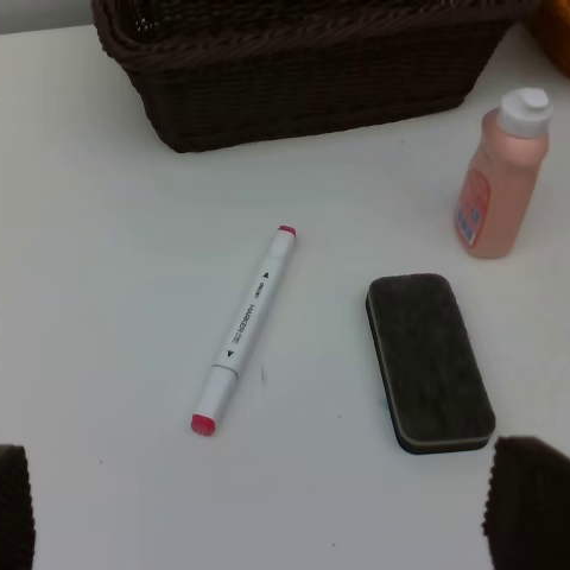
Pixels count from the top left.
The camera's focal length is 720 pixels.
1. Looking at the pink bottle at pixel <500, 178>, how wide is it?
(A) 4.0 cm (B) 8.7 cm (C) 18.5 cm
A
2. How far is it from the black eraser at pixel <429, 362> over to the pink bottle at pixel <500, 178>?
(A) 2.6 cm (B) 25.1 cm (C) 11.7 cm (D) 5.5 cm
C
3. The black eraser at pixel <429, 362> is how far from the camera?
(A) 13.5 cm (B) 42.3 cm (C) 23.9 cm
B
4. What distance is there between the white marker at pixel <245, 331> and the dark basket at pixel <314, 71>?
(A) 19.2 cm (B) 29.9 cm
A
